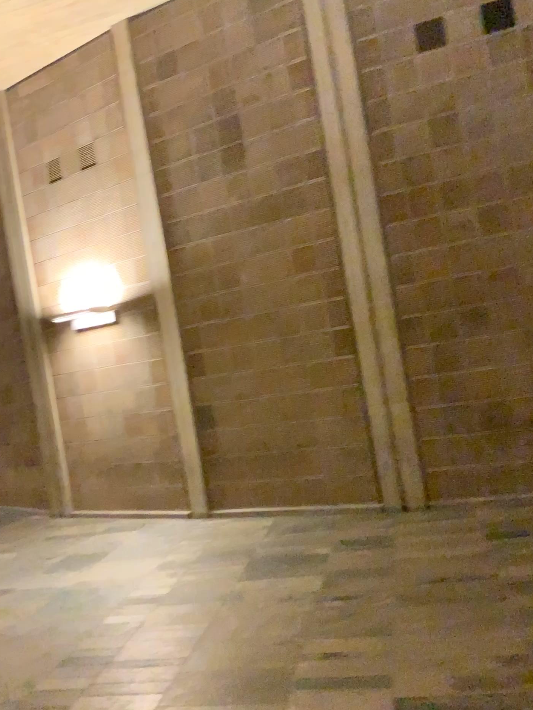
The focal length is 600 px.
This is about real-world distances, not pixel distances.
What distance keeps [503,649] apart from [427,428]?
234 centimetres

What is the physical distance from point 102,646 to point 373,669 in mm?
1551

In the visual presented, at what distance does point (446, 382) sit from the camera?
4.86 m

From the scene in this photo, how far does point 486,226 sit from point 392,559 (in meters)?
2.60

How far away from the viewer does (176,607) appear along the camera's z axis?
12.3ft

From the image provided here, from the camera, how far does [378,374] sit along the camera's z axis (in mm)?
4983

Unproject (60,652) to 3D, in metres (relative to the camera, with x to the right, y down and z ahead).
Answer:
(-1.15, 1.66, 3.40)

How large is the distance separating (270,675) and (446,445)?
8.66ft

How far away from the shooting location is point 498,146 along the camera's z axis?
4.63 meters

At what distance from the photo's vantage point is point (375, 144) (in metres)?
4.92

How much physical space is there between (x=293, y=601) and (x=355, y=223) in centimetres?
295

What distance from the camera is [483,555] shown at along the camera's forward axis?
149 inches

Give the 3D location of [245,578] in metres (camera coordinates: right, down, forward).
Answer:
(-0.14, 1.49, 4.03)

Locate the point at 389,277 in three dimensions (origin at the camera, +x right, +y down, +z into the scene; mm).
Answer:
(1008, -631, 4913)

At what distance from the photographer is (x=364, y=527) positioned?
15.5ft

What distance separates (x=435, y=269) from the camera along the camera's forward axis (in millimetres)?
4823

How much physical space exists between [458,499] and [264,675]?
2608mm

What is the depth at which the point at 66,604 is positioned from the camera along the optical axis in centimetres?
409
